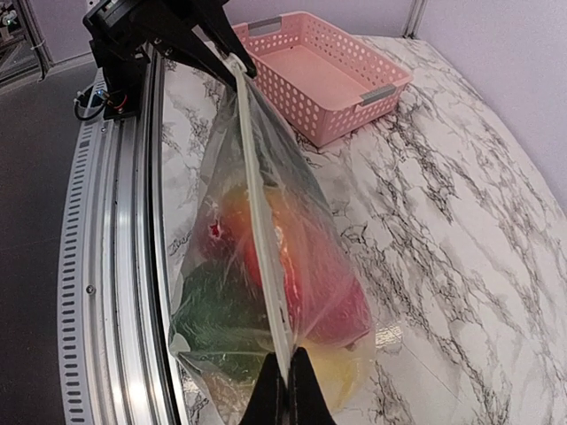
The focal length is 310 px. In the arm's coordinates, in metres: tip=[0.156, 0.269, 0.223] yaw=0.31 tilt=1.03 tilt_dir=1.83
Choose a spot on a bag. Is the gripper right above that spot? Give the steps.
Bag: at (268, 283)
Where the gripper would land: (262, 378)
Gap right in the image ≈ -0.005 m
Gap up in the image ≈ 0.025 m
Image right, in the arm's axes = (cos(yaw), sin(yaw)) = (cos(0.31), sin(0.31)) = (0.952, 0.305)
Image up, in the arm's axes = (-sin(yaw), cos(yaw)) = (-0.305, 0.952)
Move = gap right × image right + gap up × image up = -0.005 × (0.952, 0.305) + 0.025 × (-0.305, 0.952) = (-0.012, 0.022) m
New position = tip + move = (0.156, 0.269) + (-0.012, 0.022) = (0.144, 0.291) m
Length of the move = √((-0.012)² + 0.022²) = 0.025 m
Lined up (within 0.02 m)? 0.025 ≥ 0.02, so no
